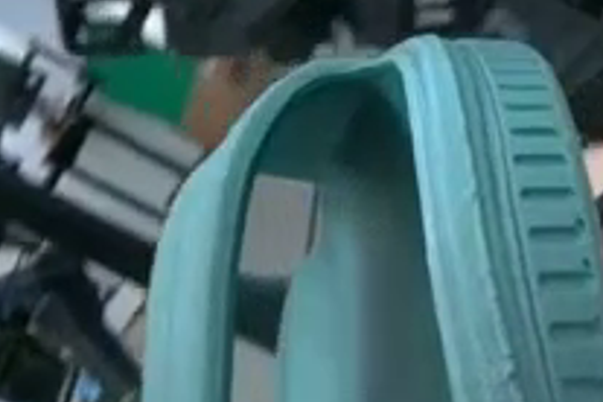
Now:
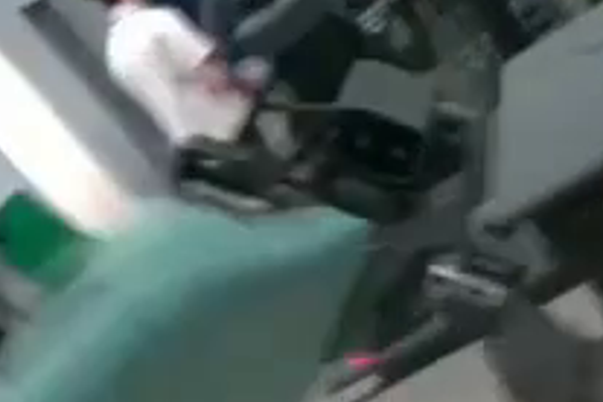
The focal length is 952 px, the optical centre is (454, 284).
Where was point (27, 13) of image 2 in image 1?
out of view
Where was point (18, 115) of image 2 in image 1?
out of view
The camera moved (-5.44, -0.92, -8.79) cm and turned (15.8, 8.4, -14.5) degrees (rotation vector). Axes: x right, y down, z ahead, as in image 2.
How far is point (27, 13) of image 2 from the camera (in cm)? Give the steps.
Same point in image 1: out of view, so can't triangulate
Depth: about 590.7 cm
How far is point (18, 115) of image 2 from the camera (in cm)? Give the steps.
Same point in image 1: out of view, so can't triangulate
Depth: about 590.6 cm
